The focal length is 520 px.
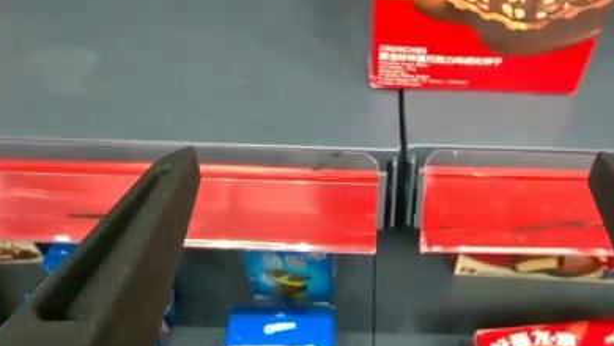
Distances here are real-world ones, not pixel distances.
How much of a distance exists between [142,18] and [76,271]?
0.801ft

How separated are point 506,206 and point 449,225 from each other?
26 mm

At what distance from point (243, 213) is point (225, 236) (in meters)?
0.016

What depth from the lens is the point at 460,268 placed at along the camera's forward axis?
24.02 inches

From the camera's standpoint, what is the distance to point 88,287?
0.086 metres

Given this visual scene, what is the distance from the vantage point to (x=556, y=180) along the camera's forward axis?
20.6cm

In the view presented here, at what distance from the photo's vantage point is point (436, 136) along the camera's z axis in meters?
0.223

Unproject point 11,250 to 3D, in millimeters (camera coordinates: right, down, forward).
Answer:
(-353, 95, 654)

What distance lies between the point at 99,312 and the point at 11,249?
0.663 meters

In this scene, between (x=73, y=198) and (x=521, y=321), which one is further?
(x=521, y=321)

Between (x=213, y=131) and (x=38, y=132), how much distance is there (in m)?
0.079

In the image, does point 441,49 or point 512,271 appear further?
point 512,271

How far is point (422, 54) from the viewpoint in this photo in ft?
0.745

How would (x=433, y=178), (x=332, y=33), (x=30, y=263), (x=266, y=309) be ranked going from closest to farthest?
1. (x=433, y=178)
2. (x=332, y=33)
3. (x=266, y=309)
4. (x=30, y=263)

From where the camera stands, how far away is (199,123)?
0.242m

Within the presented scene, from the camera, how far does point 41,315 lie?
0.264 feet

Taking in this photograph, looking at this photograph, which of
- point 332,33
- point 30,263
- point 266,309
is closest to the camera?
point 332,33

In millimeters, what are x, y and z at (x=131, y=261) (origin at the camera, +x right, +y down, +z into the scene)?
(-29, 15, 90)

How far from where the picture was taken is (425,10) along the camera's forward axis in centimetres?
21.1

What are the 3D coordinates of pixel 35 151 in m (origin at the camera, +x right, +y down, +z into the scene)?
(-0.120, -0.009, 0.241)

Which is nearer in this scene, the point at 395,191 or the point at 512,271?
the point at 395,191

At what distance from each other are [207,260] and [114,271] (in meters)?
0.575

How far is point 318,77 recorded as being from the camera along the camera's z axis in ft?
0.840
